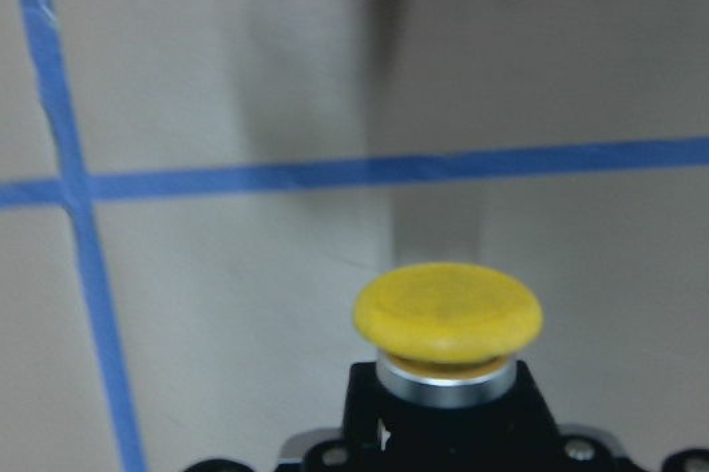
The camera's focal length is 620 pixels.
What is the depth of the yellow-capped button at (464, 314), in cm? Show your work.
True size ≈ 4.3 cm
Endpoints: (355, 314), (541, 314)
Size in the image = 541 − 355 = 186 px
Distance from the camera = focal length × true size / size in the image = 620 × 4.3 / 186 = 14.3 cm
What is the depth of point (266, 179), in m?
0.21
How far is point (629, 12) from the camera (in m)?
0.19
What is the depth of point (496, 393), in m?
0.13
